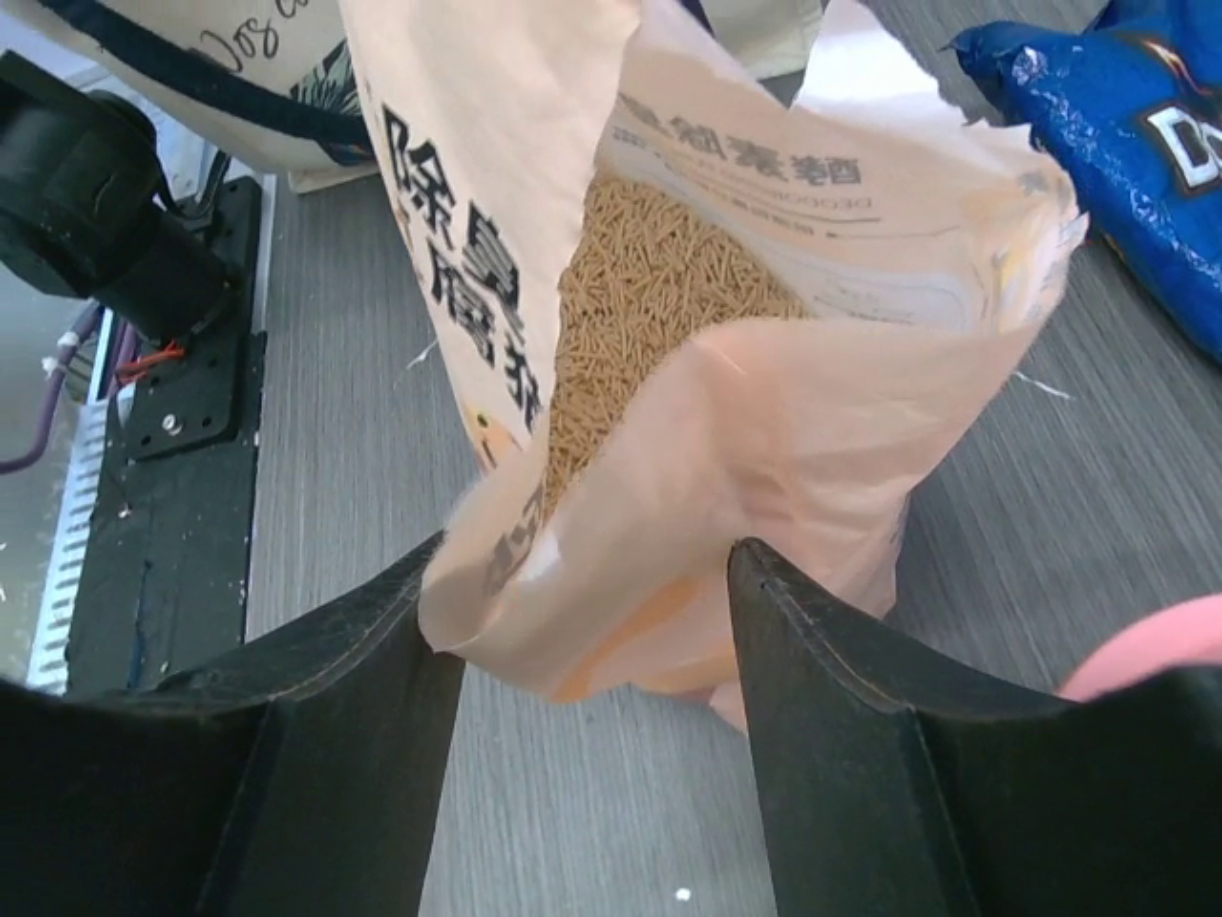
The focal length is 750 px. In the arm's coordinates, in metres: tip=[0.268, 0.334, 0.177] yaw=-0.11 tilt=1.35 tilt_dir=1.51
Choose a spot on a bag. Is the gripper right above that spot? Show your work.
Bag: pixel (718, 467)
Where the gripper would land: (706, 686)
Offset right in the picture ≈ 0.026 m
Offset up in the picture ≈ 0.006 m
Picture right, in the arm's axes = (cos(yaw), sin(yaw)) = (cos(-0.11), sin(-0.11)) = (0.994, -0.110)
Picture up, in the arm's axes = (-sin(yaw), cos(yaw)) = (0.110, 0.994)
Move = offset right * picture right + offset up * picture up = 0.026 * (0.994, -0.110) + 0.006 * (0.110, 0.994) = (0.027, 0.003) m
Goal = tip + move = (0.268, 0.334) + (0.027, 0.003) = (0.295, 0.337) m
Length of the move = sqrt(0.027^2 + 0.003^2) = 0.027 m
Lined up (within 0.02 m)? 0.027 >= 0.02, so no
